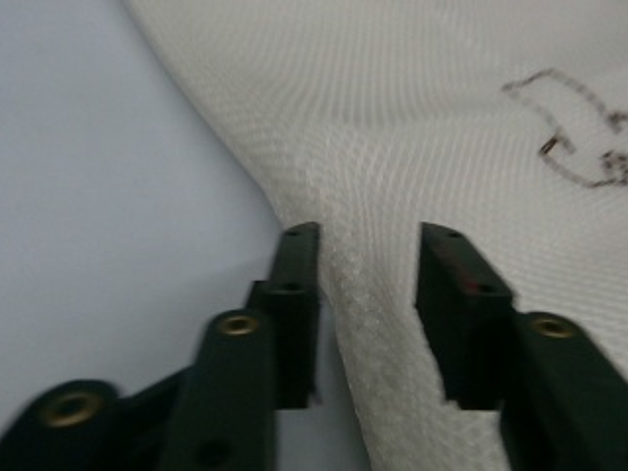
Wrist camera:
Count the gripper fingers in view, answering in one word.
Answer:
Two
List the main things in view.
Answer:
White textured cloth, black gripper, pale surface
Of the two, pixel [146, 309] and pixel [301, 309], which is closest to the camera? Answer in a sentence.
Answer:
Pixel [301, 309] is closer to the camera.
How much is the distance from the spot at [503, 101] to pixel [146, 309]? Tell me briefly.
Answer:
Approximately 0.166 m.
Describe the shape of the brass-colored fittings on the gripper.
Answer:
Round, like rings
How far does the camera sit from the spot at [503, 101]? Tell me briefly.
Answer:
0.185 m or so.
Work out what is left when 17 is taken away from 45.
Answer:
28
